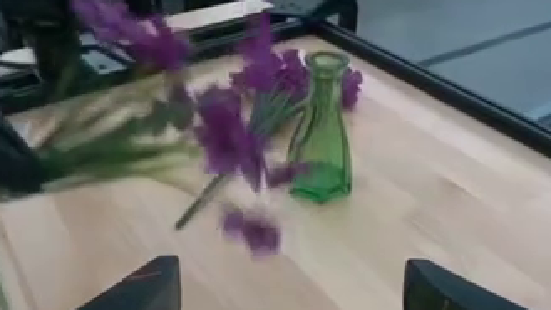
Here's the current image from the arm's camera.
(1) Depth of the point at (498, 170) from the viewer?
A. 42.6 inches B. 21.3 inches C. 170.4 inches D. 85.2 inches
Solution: B
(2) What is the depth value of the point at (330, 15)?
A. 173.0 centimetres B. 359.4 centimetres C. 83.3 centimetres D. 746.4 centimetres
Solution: C
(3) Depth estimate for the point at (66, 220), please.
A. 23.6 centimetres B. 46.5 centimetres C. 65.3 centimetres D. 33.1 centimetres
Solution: B
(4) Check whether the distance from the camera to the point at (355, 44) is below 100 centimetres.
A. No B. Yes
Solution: B
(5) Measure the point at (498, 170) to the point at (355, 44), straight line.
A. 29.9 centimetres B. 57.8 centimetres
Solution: A
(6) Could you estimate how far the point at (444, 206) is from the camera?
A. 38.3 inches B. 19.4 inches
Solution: B
